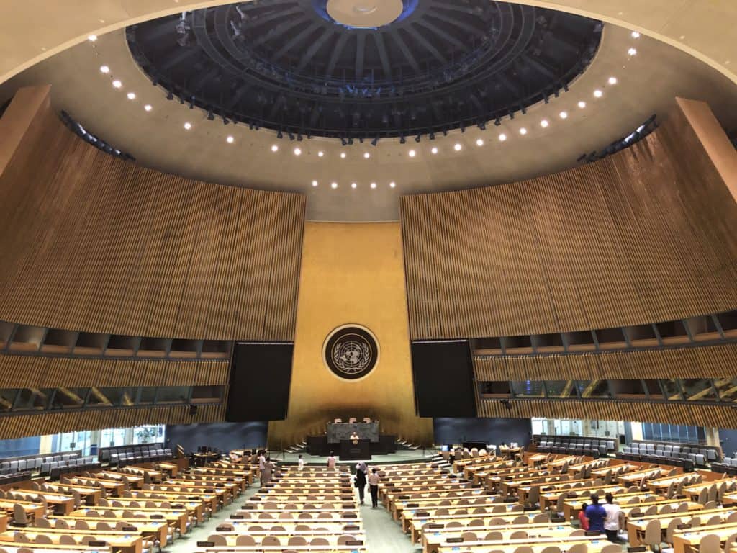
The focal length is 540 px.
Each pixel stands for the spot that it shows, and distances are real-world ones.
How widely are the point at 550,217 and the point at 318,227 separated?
10.1m

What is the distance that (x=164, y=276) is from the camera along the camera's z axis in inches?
723

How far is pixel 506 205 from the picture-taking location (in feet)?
65.3

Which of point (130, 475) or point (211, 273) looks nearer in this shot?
point (130, 475)

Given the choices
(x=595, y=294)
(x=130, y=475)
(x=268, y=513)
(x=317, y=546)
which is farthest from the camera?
(x=595, y=294)

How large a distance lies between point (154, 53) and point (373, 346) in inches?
567

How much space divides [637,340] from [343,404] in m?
12.2

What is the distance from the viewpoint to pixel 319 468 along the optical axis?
58.3 ft

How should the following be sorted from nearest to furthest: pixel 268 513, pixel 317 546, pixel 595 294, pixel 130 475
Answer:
pixel 317 546 → pixel 268 513 → pixel 130 475 → pixel 595 294

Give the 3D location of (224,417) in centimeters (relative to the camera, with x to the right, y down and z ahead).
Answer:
(-536, 525, 2008)

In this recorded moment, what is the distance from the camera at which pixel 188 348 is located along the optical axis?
2047 cm

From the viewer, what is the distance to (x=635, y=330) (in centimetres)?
1806

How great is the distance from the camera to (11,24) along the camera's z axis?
443cm

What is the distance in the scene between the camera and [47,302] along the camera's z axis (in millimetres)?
15203

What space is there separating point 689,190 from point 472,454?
37.4 ft

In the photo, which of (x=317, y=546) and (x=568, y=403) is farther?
(x=568, y=403)

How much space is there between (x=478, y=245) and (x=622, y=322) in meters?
5.71

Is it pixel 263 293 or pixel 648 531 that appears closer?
pixel 648 531

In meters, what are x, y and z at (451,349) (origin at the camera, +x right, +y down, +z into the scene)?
(3.25, 2.85, 21.02)

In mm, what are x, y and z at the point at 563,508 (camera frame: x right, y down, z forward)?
(3884, 4613, 10695)

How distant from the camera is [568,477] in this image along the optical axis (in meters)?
14.3

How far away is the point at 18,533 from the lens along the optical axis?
7.45 meters

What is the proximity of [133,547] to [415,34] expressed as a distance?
14692mm
